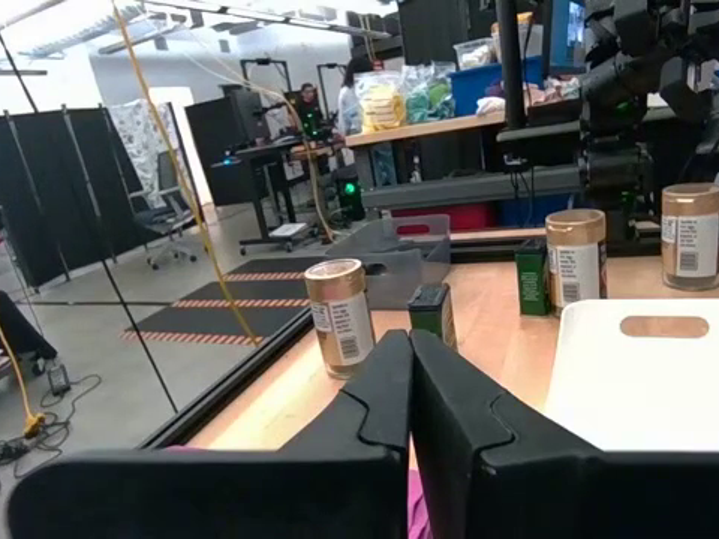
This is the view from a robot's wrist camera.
Is the surface at <11, 369> nearer the camera than the surface at <141, 157>, or is it the reverse? Tell me briefly.
Answer: The surface at <11, 369>.
which one closer to camera, the surface at <619, 142> or the surface at <463, 396>? Tell me briefly.
Answer: Going with the surface at <463, 396>.
How far is the surface at <619, 337> away from the surface at <619, 142>? Tell me briefly.
Answer: Straight line: 0.38 meters.
Which is farther from the spot the photo was taken from, the surface at <352, 214> or the surface at <9, 369>? Answer in a sentence.
Answer: It would be the surface at <352, 214>.
How much is the distance from the surface at <141, 157> to the surface at <11, 369>? Answer in a sentence.
Answer: It comes to 3.27 meters.
does the surface at <619, 337> sit further than 0.16 meters away from the lens
Reply YES or NO.
Answer: YES
